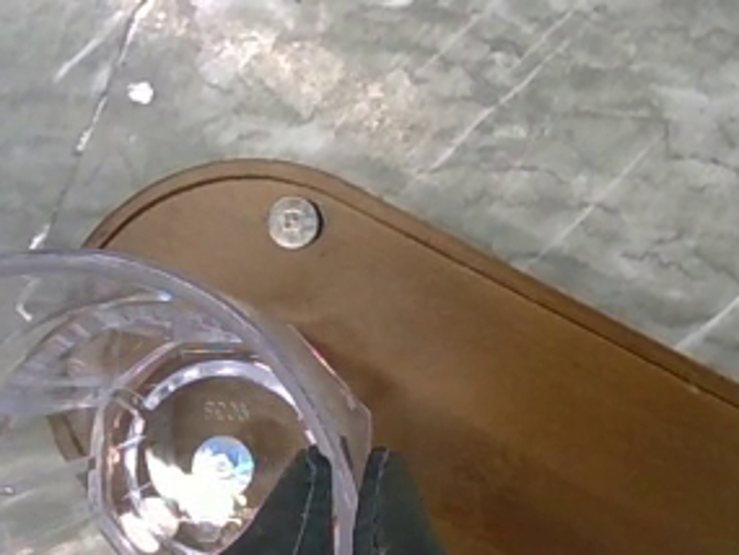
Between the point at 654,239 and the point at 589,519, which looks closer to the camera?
the point at 589,519

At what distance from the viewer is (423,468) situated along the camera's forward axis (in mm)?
231

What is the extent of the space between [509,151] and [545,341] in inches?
2.10

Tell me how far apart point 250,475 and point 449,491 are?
0.047 m

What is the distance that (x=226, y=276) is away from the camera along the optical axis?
0.236 metres

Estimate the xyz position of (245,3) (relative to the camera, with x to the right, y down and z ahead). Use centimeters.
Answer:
(-3.1, -6.9, 26.4)

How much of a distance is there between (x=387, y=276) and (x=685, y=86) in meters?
0.088

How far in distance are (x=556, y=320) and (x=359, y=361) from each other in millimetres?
45

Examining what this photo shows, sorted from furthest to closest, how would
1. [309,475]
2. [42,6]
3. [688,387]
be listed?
[42,6] > [688,387] > [309,475]

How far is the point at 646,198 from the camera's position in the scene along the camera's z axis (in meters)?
0.250

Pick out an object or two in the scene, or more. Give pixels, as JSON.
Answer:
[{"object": "clear plastic cup", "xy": [45, 470]}]

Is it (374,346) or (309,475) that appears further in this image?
(374,346)

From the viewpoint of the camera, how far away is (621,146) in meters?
0.251

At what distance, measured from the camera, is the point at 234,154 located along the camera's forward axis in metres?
0.263

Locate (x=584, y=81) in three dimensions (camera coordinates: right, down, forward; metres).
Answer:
(0.053, -0.048, 0.253)

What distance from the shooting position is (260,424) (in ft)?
0.709

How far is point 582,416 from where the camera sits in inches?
8.89

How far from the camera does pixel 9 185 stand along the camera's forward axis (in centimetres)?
27.1
